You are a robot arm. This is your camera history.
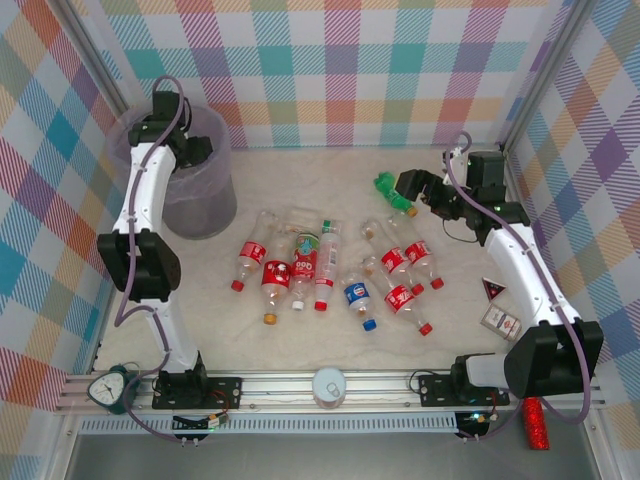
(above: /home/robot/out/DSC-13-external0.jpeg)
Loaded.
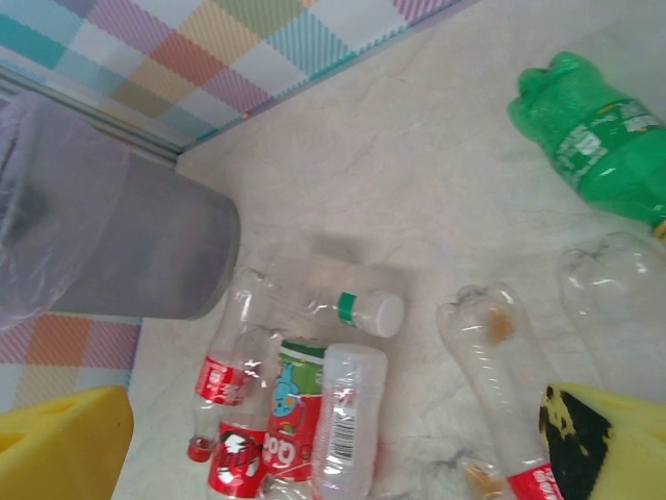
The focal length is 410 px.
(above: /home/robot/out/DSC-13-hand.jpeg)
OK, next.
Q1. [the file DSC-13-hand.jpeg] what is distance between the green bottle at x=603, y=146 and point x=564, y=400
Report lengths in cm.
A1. 22.0 centimetres

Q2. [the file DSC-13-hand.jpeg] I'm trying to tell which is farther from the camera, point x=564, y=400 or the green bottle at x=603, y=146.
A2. the green bottle at x=603, y=146

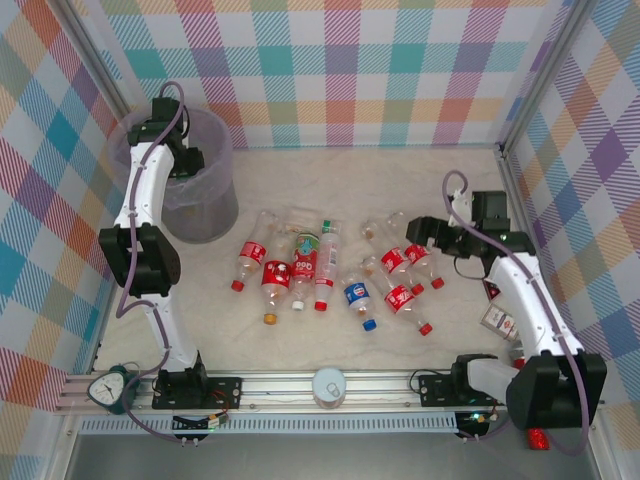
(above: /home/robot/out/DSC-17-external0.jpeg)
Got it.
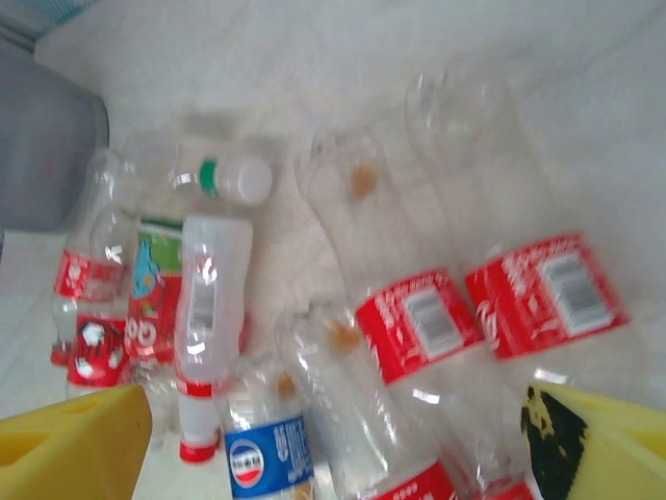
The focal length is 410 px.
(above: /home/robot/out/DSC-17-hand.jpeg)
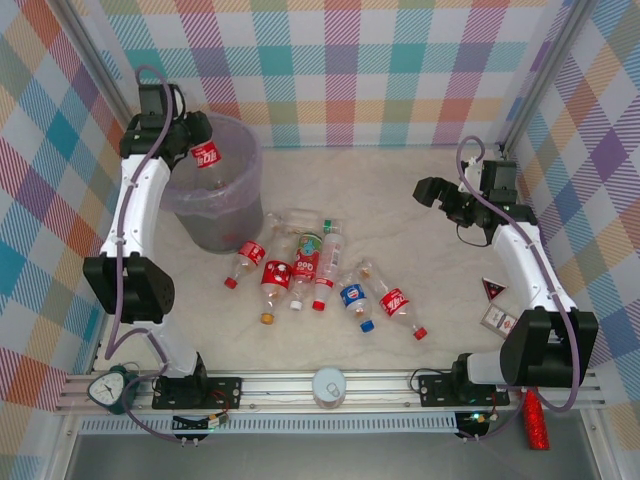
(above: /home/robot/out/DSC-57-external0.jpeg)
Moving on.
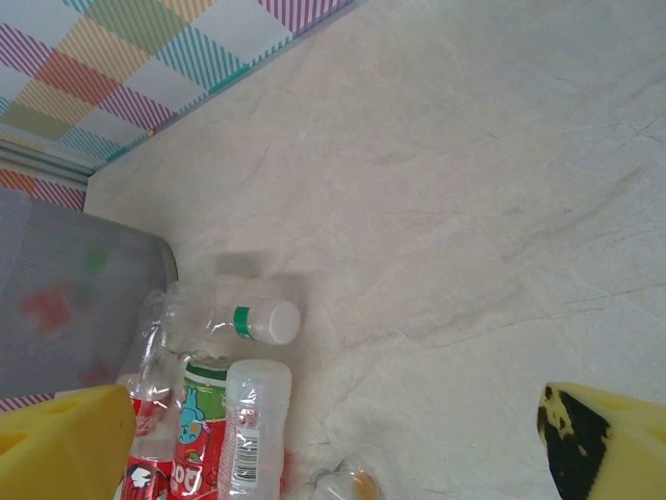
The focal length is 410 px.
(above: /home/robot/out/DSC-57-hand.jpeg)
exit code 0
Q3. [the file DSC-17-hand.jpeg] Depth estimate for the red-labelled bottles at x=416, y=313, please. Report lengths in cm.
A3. 21.1 centimetres

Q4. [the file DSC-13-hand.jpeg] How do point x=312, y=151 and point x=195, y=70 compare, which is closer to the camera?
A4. point x=312, y=151

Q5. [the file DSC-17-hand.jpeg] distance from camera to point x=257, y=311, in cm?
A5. 34.9 centimetres

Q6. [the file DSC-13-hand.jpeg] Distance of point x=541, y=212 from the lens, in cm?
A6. 32.1 centimetres

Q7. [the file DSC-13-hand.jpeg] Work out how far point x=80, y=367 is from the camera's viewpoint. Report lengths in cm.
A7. 74.7 centimetres

